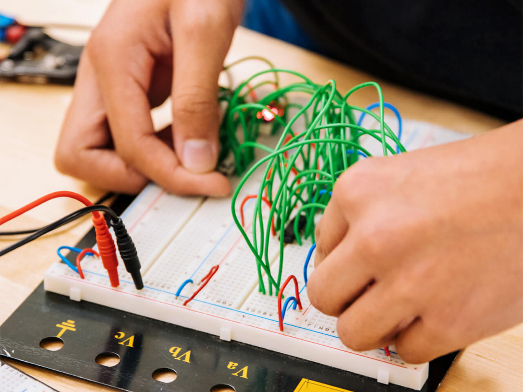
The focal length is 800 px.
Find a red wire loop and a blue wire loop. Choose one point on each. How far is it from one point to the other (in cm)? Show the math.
Red wire loop: pixel (280, 298), depth ~ 37.0 cm
Blue wire loop: pixel (395, 112), depth ~ 43.1 cm
Gap in the image plane ~ 11.3 cm
Depth gap = 43.1 - 37.0 = 6.1 cm
Distance = sqrt(gap in the image plane**2 + depth gap**2) = sqrt(11.3**2 + 6.1**2) = 12.8 cm
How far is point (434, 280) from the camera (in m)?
0.306
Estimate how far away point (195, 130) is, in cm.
44.1
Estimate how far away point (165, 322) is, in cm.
39.0
